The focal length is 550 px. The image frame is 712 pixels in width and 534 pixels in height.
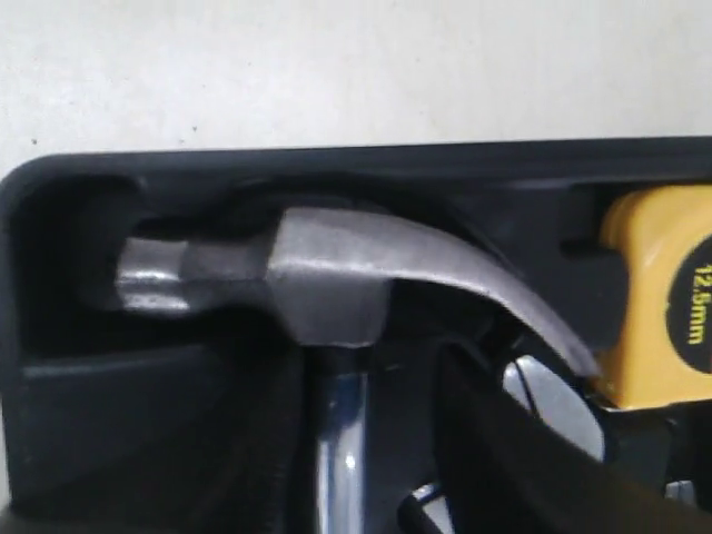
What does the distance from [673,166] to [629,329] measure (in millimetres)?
40

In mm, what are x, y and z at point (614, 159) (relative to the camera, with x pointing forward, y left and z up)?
(128, -60, 20)

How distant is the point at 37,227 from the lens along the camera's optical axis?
10.8cm

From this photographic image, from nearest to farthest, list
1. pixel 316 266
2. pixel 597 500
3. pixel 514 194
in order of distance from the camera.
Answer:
pixel 597 500 < pixel 316 266 < pixel 514 194

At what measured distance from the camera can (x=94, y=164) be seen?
0.107 meters

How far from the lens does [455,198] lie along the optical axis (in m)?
0.122

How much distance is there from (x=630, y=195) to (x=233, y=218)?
0.092m

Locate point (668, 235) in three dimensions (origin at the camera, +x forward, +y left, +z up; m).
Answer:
(0.130, -0.073, 0.002)

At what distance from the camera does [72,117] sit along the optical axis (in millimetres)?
108

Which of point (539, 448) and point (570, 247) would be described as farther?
point (570, 247)

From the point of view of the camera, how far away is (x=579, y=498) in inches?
2.99

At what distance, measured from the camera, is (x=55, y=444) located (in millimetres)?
107

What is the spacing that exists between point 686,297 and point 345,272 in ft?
0.291

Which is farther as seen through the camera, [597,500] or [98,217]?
[98,217]

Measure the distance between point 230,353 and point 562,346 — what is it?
2.88 inches

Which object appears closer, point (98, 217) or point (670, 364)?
point (98, 217)

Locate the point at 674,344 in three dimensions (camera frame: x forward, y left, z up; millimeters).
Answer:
(135, -78, -24)

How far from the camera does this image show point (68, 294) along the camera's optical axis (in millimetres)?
110

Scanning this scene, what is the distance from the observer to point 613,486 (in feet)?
0.231

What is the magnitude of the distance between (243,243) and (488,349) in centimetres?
6.1

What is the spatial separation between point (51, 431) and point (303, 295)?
0.056m

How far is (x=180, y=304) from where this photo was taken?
10.7cm

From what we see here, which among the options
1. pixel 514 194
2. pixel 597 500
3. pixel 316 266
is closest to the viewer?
pixel 597 500
